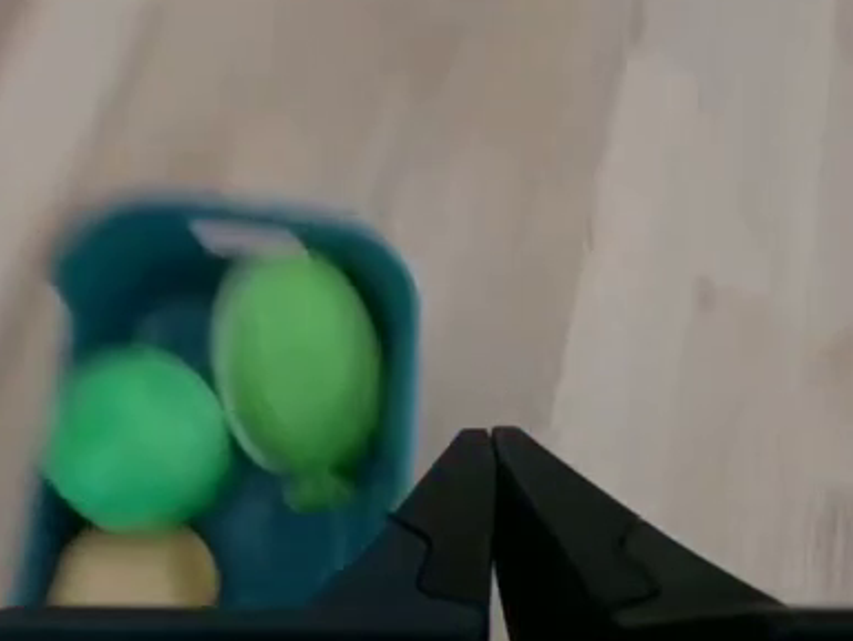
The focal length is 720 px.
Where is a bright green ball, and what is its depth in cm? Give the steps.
Pixel: (138, 440)
Edge pixels: (72, 373), (199, 512)
Size in pixels = √((199 - 72)² + (512 - 373)²) = 188 px
True size ≈ 5.2 cm
Depth = focal length × true size / size in pixels = 720 × 5.2 / 188 = 19.9 cm
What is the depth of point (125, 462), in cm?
18.7
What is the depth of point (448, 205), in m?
0.28
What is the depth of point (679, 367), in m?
0.27
